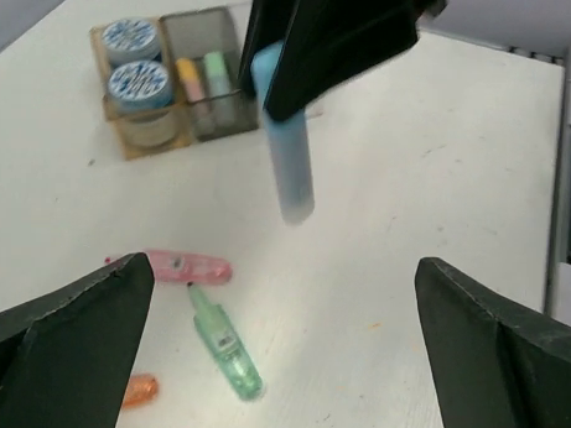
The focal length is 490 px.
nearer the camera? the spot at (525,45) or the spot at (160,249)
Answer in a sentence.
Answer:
The spot at (525,45) and the spot at (160,249) differ in depth, and the closer of them is the spot at (160,249).
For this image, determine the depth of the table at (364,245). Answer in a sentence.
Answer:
Seen from the camera, the table at (364,245) lies at a depth of 480 mm.
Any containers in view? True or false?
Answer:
True
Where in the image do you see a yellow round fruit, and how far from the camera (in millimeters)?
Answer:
I'd need a view that shows the yellow round fruit, and this one doesn't.
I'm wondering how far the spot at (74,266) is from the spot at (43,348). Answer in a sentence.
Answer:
The distance separating the spot at (43,348) and the spot at (74,266) is roughly 399 mm.
